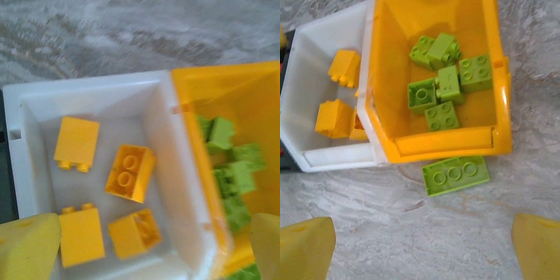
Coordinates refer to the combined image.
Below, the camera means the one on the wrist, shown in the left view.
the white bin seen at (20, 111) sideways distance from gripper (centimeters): 8.8 left
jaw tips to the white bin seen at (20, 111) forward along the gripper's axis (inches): 2.9
